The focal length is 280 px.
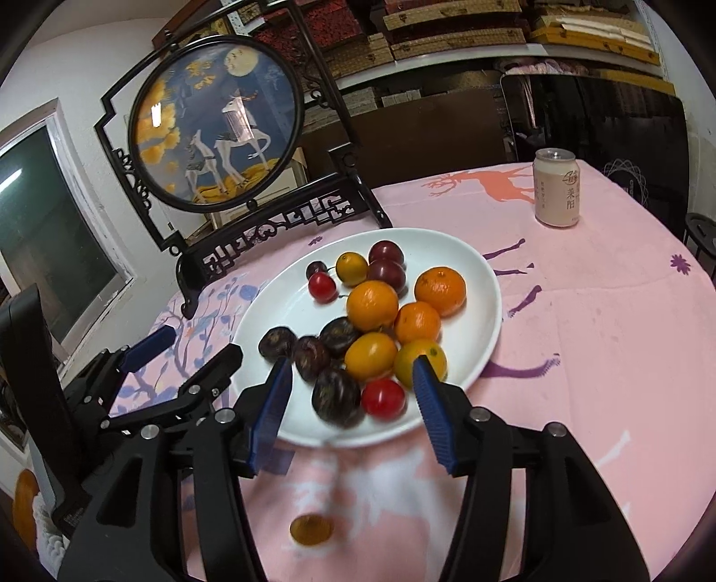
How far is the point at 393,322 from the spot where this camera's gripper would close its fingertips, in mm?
83

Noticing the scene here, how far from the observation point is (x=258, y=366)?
25.1 cm

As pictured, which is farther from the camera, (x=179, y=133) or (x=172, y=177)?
(x=172, y=177)

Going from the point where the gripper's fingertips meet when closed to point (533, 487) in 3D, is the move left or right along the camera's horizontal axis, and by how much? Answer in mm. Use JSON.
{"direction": "right", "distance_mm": 54}

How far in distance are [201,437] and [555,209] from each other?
0.372 meters

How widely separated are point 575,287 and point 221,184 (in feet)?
1.626

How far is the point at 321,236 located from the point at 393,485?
0.394 metres

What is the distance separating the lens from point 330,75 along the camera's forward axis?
0.320m

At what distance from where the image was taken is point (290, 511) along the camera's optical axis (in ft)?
0.481

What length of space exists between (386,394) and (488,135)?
3.426ft

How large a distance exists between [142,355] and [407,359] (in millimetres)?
199

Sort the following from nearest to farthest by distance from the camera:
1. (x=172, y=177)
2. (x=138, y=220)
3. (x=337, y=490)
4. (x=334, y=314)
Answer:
(x=337, y=490)
(x=334, y=314)
(x=172, y=177)
(x=138, y=220)

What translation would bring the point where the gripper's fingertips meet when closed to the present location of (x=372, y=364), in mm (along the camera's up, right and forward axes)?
(-14, 12, 60)

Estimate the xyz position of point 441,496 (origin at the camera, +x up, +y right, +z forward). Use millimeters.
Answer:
(-125, 54, 128)

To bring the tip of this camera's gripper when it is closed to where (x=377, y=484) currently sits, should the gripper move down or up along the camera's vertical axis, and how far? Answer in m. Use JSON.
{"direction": "down", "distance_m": 0.090}

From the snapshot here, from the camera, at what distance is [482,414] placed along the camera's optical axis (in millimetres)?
74

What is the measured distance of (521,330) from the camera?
0.634 ft

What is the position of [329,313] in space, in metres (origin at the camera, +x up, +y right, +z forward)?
(-0.022, -0.026, 0.290)

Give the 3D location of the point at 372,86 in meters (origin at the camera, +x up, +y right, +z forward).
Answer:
(0.830, 0.075, 0.883)

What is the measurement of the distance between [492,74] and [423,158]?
492mm

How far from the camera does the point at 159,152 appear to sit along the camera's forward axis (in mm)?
325

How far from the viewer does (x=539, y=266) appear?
0.769 feet

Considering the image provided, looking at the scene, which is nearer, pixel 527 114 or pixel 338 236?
pixel 338 236

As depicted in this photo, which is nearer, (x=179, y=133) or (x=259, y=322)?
(x=259, y=322)

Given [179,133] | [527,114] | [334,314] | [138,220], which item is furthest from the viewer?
[138,220]

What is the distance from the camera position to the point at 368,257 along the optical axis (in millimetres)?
299

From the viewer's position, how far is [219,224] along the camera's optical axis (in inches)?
51.73
